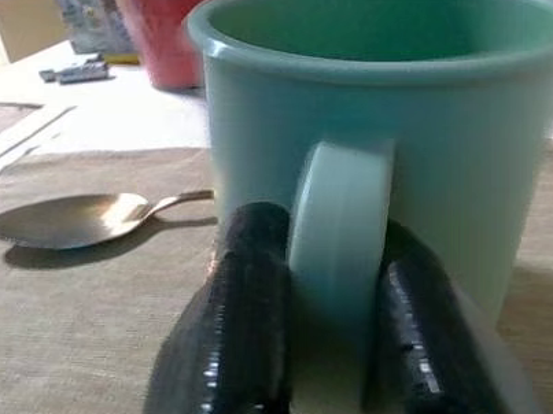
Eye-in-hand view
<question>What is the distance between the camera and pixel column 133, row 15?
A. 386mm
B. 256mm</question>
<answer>A.</answer>
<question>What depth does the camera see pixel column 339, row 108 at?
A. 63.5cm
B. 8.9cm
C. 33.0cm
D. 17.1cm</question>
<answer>B.</answer>
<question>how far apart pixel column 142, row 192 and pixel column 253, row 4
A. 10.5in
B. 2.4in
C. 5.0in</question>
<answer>C.</answer>
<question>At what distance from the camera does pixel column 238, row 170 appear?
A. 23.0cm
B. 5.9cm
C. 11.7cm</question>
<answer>C.</answer>
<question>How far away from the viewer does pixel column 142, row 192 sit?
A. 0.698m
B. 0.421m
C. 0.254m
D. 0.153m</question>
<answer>C.</answer>
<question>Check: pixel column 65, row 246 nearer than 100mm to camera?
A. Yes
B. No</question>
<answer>B.</answer>
